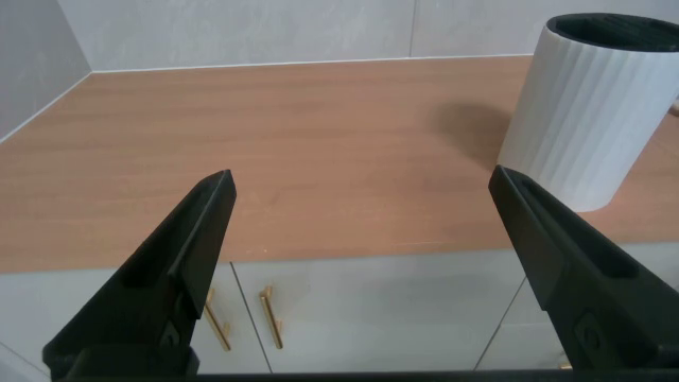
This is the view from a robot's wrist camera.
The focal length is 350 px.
| distance camera to the cabinet doors located at [371, 318] | 545 mm. |
| distance from camera to the spot at [150, 220] | 448 mm. |
| distance from the spot at [114, 209] to the cabinet doors located at [371, 318] | 406 mm. |
| the spot at [219, 69] camera depth | 840 mm. |
